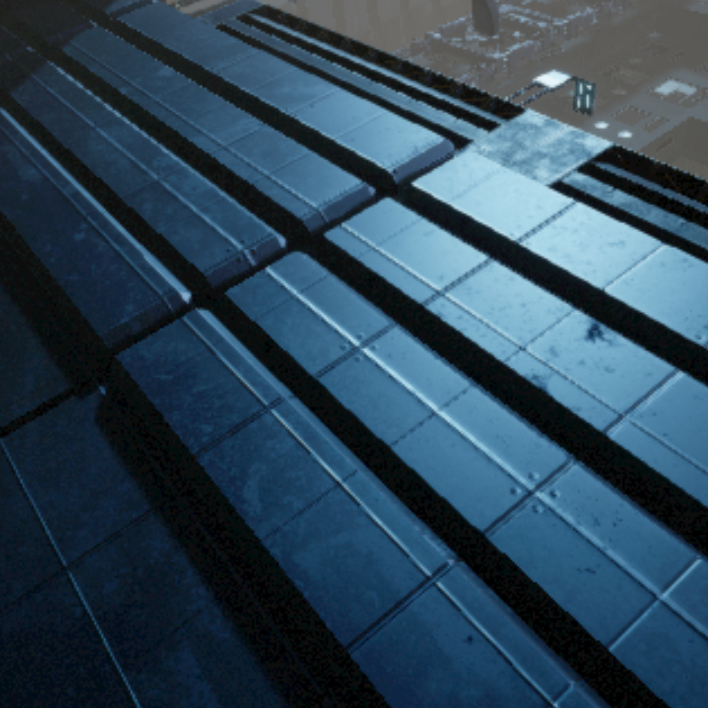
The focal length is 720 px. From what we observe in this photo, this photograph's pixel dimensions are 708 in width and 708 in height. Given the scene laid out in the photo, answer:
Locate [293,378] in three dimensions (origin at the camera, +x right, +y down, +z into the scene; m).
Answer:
(-0.42, 0.15, 4.82)

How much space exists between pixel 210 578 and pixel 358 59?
6.94 metres

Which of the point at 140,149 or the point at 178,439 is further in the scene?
the point at 140,149

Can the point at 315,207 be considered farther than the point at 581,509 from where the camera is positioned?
Yes

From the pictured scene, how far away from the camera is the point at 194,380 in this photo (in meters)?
4.79

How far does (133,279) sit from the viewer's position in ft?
18.3

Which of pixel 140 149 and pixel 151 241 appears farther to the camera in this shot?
pixel 140 149

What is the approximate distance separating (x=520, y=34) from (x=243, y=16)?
27.1 metres

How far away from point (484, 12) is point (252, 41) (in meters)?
16.7

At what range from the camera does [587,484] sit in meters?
3.99

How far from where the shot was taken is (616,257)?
5171 millimetres

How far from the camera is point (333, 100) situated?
7.21 meters

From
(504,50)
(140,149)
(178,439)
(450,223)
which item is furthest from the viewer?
(504,50)

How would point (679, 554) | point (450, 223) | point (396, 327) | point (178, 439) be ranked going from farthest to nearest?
point (450, 223)
point (396, 327)
point (178, 439)
point (679, 554)

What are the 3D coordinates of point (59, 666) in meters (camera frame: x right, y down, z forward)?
(-1.57, 1.64, 3.79)

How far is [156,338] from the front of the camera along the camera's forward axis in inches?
201

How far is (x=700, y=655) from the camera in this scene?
336 cm

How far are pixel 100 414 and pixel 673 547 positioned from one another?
142 inches

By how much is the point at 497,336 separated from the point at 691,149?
1277 inches

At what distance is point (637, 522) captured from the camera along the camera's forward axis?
381 centimetres

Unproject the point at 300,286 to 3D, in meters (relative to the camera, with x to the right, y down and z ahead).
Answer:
(-0.41, -0.52, 5.32)

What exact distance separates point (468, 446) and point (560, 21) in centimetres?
3508

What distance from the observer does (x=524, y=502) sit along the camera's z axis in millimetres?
3950
